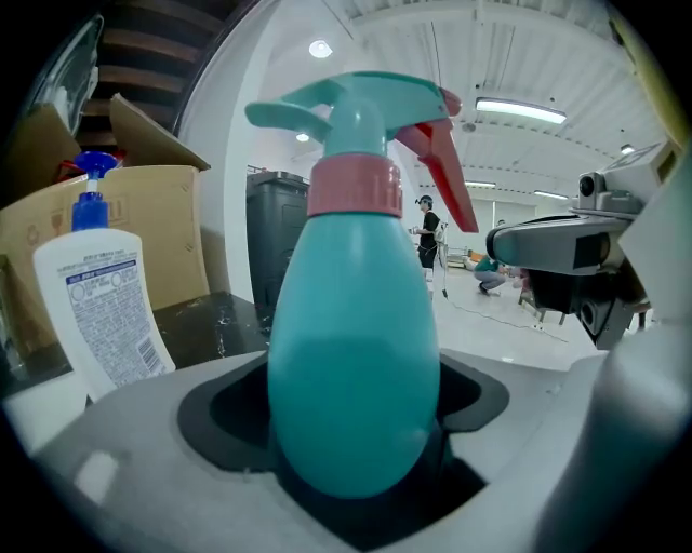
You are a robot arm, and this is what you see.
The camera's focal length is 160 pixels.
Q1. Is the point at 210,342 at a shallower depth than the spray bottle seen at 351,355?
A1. No.

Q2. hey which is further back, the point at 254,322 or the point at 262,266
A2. The point at 262,266.

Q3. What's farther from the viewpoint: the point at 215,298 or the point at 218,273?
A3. The point at 218,273.

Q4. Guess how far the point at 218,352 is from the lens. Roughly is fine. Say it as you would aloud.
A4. One hundred sixty-seven millimetres.

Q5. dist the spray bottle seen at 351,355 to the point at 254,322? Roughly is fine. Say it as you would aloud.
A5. Two hundred fifty-four millimetres.

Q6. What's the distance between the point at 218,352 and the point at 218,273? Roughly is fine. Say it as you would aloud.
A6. Five hundred sixty-eight millimetres.

